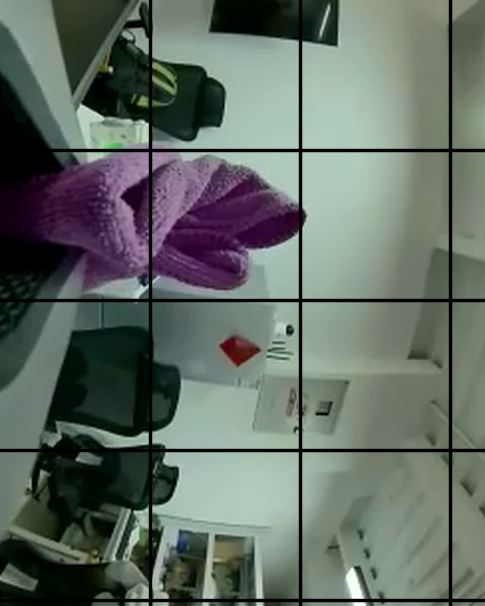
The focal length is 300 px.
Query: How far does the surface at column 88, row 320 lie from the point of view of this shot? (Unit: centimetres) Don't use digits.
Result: one hundred thirty-eight centimetres
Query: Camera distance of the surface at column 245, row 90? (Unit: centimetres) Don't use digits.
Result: one hundred forty-eight centimetres
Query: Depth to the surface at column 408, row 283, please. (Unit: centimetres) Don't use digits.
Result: one hundred ninety centimetres
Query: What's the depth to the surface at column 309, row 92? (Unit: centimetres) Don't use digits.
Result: one hundred forty-eight centimetres
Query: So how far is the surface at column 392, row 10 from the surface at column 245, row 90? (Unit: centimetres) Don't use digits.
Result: one hundred twenty-two centimetres
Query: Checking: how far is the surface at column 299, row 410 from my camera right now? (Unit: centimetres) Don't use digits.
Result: one hundred ninety-six centimetres
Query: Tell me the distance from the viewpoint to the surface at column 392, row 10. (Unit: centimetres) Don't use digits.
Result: one hundred twenty-seven centimetres
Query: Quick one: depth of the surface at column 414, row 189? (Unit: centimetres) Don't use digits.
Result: one hundred sixty-nine centimetres
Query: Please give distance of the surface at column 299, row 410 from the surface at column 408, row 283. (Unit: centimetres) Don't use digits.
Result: one hundred nine centimetres
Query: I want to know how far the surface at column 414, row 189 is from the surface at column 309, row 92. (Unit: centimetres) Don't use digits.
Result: ninety-two centimetres
